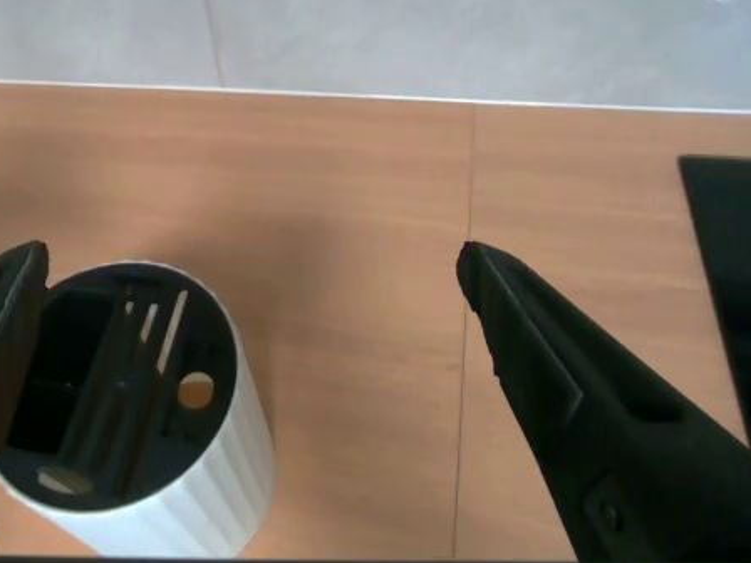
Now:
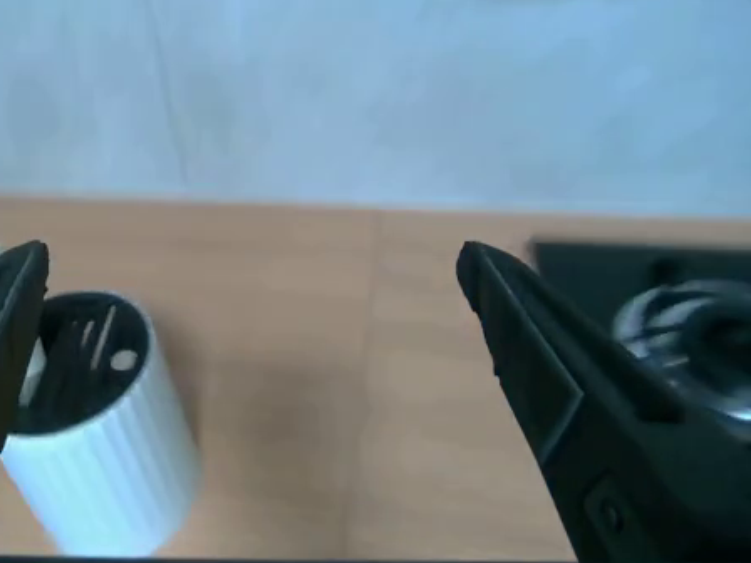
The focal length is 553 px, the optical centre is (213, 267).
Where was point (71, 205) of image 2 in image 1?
[80, 99]
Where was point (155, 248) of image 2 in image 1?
[189, 158]
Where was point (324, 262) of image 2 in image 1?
[404, 178]
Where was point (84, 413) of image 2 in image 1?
[155, 484]
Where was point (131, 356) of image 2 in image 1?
[207, 384]
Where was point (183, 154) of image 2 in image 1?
[222, 34]
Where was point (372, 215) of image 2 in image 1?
[464, 113]
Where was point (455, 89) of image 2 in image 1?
out of view
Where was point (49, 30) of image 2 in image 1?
out of view
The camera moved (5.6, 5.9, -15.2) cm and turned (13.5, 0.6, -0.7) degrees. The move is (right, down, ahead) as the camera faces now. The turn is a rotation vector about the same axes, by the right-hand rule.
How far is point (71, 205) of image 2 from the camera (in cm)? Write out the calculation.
In image 1: (80, 99)
Lens distortion: small
With the camera's turn undone = (80, 99) rotated by (-13.5, -0.6, 0.7) degrees = (81, 232)
Shift in y = 232 - 205 = 27 px
Pixels from centre = 232 - 267 = -35 px
Depth = (focal length * move down - pixels from centre * move ahead) / shift = (553 * 5.9 - (-35) * (-15.2)) / 27 = (3262.7 - 532) / 27 = 2730.7 / 27 = 101.1 cm
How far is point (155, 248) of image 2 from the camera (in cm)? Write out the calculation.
In image 1: (189, 158)
Lens distortion: small
With the camera's turn undone = (189, 158) rotated by (-13.5, -0.6, 0.7) degrees = (184, 289)
Shift in y = 289 - 248 = 41 px
Pixels from centre = 289 - 267 = 22 px
Depth = (focal length * move down - pixels from centre * move ahead) / shift = (553 * 5.9 - 22 * (-15.2)) / 41 = (3262.7 - (-334.4)) / 41 = 3597.1 / 41 = 87.7 cm
